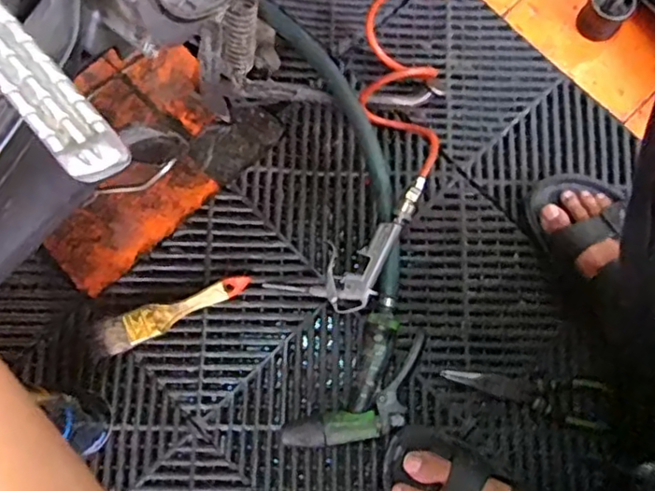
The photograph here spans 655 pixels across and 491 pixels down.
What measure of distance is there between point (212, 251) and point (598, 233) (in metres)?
0.42

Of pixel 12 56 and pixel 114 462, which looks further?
pixel 114 462

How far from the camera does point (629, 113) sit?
729 mm

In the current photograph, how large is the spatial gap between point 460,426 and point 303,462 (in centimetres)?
16.5

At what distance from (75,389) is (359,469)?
0.999 ft

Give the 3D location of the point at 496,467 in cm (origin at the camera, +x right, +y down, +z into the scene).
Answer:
(16.8, 22.0, 60.8)

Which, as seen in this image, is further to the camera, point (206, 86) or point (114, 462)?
point (206, 86)

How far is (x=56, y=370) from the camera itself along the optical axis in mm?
648

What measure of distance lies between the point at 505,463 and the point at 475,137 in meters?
0.36

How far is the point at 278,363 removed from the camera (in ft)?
2.14

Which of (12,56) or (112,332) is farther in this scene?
(112,332)

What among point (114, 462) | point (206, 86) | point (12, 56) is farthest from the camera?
point (206, 86)

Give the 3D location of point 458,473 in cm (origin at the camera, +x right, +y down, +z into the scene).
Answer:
(12.8, 22.4, 60.1)

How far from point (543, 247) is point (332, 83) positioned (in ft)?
0.98

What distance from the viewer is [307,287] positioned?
0.67 metres

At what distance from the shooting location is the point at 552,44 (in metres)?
0.75

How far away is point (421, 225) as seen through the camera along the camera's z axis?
698mm

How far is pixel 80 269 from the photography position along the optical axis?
662mm

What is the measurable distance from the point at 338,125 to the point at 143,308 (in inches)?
11.91

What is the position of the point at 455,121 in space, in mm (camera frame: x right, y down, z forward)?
(152, -147, 728)

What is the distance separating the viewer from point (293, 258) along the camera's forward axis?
0.69 m

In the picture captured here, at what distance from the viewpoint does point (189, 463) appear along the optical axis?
626 millimetres

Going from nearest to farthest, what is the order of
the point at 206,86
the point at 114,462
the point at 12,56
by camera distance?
the point at 12,56 < the point at 114,462 < the point at 206,86
